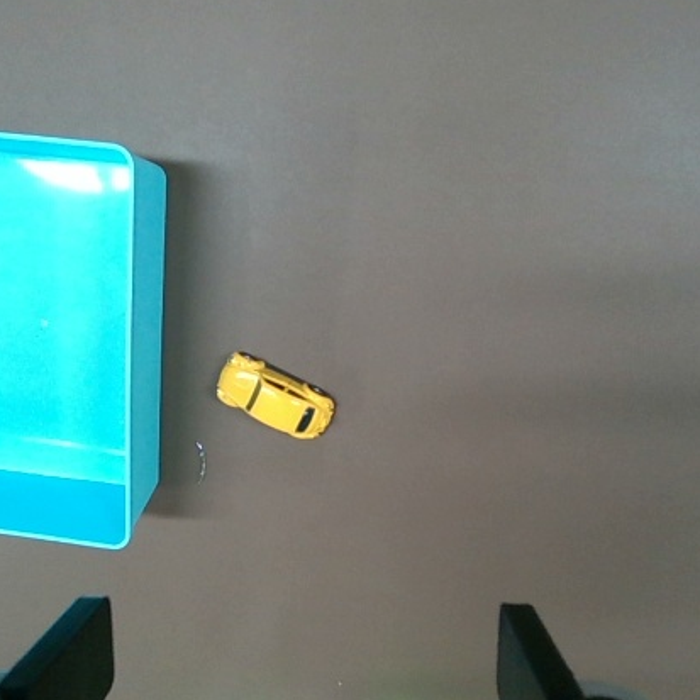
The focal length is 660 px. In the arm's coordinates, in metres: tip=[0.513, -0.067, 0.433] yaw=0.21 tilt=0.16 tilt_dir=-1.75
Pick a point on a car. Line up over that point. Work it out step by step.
Car: at (292, 405)
Going straight down, the gripper lands at: (366, 346)
Gap right in the picture ≈ -0.063 m
Gap up in the picture ≈ -0.047 m
Picture right, in the arm's axes = (cos(yaw), sin(yaw)) = (cos(0.21), sin(0.21)) = (0.978, 0.208)
Picture up, in the arm's axes = (-sin(yaw), cos(yaw)) = (-0.208, 0.978)
Move = gap right × picture right + gap up × picture up = -0.063 × (0.978, 0.208) + (-0.047) × (-0.208, 0.978) = (-0.052, -0.059) m
Target = tip + move = (0.513, -0.067) + (-0.052, -0.059) = (0.461, -0.126) m
Length of the move = √((-0.052)² + (-0.059)²) = 0.079 m
Lined up to begin with (within 0.02 m)? 0.079 ≥ 0.02, so no
